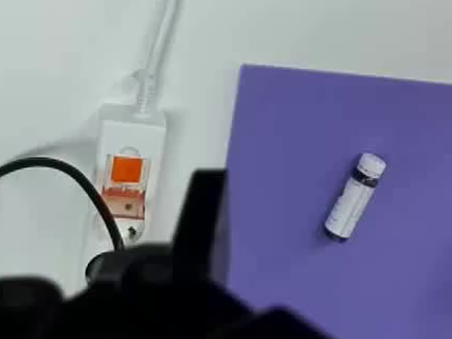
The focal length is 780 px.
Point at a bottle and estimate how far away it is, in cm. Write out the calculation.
Pixel: (359, 189)
Opposite edges: (332, 238), (376, 156)
Size in pixels = √((376 - 332)² + (238 - 156)²) = 93 px
Actual size ≈ 8.1 cm
Distance = focal length × actual size / size in pixels = 780 × 8.1 / 93 = 67.9 cm
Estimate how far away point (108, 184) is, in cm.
60.0
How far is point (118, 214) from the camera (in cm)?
61.1
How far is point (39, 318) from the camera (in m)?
0.103
